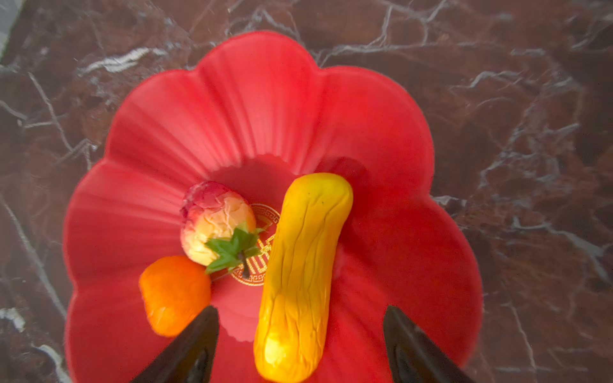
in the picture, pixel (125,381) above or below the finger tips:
Below.
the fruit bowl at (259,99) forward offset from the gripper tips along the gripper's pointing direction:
11.1 centimetres.
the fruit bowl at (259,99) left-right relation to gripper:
Left.
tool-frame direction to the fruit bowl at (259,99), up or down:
Up.
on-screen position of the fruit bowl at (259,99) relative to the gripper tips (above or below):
Above.
